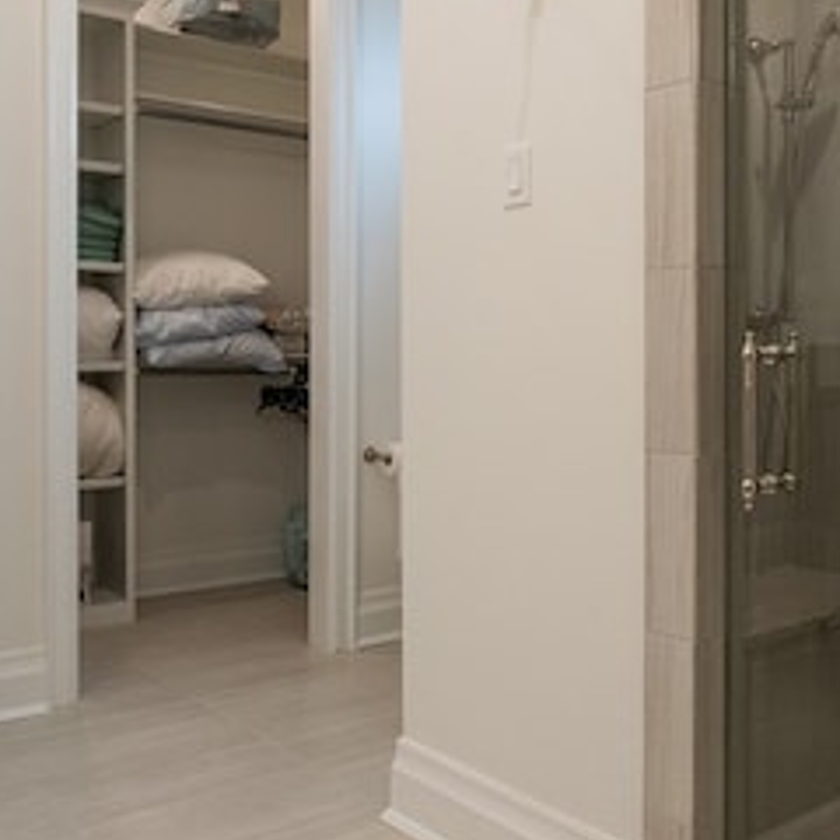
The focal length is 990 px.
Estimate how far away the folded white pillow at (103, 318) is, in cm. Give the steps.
Endpoints: (96, 286), (96, 360)
Physical size ≈ 25.4 cm
Apparent size = 360 − 286 = 74 px
Depth = focal length × physical size / apparent size = 990 × 25.4 / 74 = 339.8 cm
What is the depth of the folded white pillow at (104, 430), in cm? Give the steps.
Endpoints: (94, 383), (93, 479)
Physical size ≈ 32.5 cm
Apparent size = √((94 − 93)² + (479 − 383)²) = 96 px
Depth = focal length × physical size / apparent size = 990 × 32.5 / 96 = 335.2 cm
